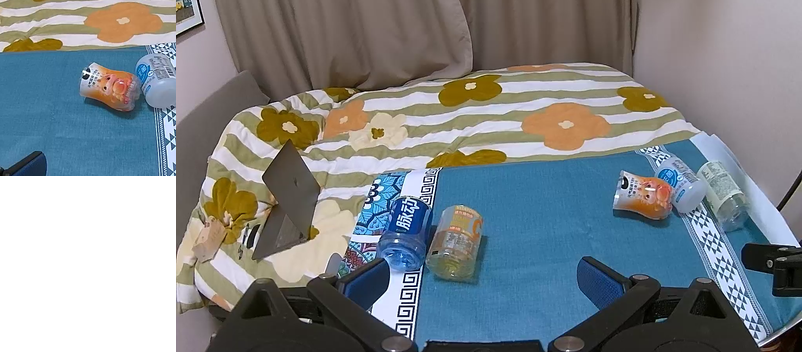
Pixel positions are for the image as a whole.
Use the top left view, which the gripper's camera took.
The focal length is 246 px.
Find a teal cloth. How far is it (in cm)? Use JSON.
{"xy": [60, 123], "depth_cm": 38.2}
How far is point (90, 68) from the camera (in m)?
0.38
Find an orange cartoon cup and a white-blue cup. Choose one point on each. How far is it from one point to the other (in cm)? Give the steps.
Orange cartoon cup: pixel (111, 87), depth ≈ 36.1 cm
White-blue cup: pixel (158, 80), depth ≈ 36.1 cm
Offset in the image plane ≈ 7.1 cm
Depth offset = 36.1 − 36.1 = 0.0 cm
Straight-line distance = √(offset in the image plane² + depth offset²) = √(7.1² + 0.0²) = 7.1 cm
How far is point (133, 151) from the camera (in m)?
0.35
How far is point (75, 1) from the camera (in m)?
1.03
